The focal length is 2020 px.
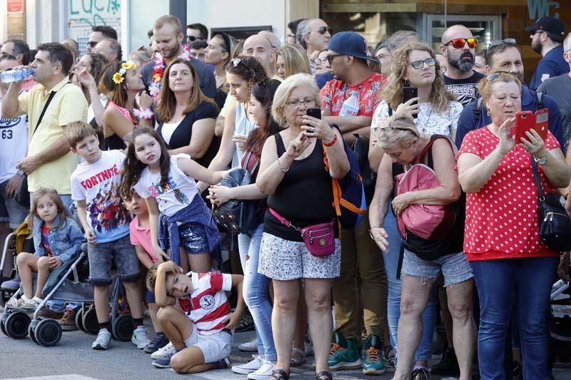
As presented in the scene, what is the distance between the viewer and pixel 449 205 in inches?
464

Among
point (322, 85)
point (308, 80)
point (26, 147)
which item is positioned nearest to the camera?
point (308, 80)

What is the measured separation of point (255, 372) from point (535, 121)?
11.2 ft

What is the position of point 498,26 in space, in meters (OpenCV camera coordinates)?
(2.49, -1.92, 23.53)

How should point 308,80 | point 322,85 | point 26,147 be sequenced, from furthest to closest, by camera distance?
point 26,147
point 322,85
point 308,80

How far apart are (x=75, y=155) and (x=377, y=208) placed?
5.89m

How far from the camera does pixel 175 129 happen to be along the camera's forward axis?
51.8 ft

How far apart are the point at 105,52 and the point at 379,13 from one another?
5.47 meters

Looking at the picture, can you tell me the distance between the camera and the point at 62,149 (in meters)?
17.5

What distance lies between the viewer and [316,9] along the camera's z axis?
2627cm

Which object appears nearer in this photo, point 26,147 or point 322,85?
point 322,85

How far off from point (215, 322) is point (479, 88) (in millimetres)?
3133

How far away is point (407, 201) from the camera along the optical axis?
11.9m

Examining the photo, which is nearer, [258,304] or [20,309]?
[258,304]

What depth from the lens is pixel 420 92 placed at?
12817 millimetres

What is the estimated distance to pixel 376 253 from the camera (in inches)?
537

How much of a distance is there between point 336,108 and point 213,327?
176 cm

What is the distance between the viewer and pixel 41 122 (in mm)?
17830

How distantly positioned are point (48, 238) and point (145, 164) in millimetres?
1919

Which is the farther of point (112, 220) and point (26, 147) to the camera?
point (26, 147)

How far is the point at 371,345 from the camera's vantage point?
44.1 feet

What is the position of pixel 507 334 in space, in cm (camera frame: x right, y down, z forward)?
(129, 84, 1171)

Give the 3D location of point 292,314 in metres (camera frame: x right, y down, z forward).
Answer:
(0.04, 0.79, 12.74)
